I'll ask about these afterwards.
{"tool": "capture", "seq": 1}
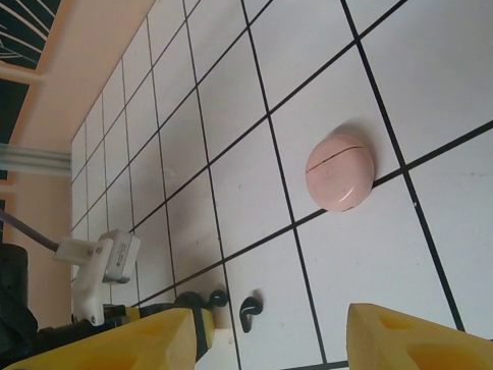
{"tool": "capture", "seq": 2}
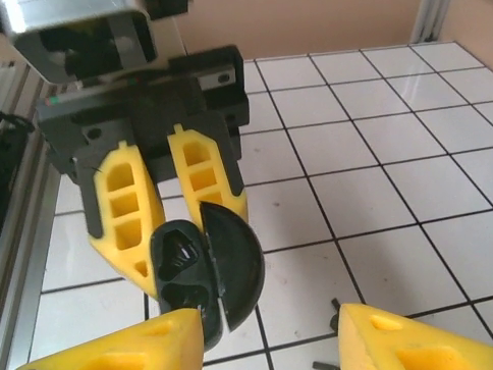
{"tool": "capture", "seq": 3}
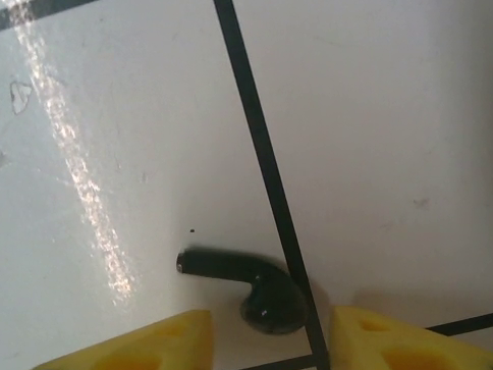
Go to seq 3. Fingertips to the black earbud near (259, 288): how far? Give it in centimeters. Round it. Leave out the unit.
1
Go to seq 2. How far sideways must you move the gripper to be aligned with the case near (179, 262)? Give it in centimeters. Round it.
left by 3
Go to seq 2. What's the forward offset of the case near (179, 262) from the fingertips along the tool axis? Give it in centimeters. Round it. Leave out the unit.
5
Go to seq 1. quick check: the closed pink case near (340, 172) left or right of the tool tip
right
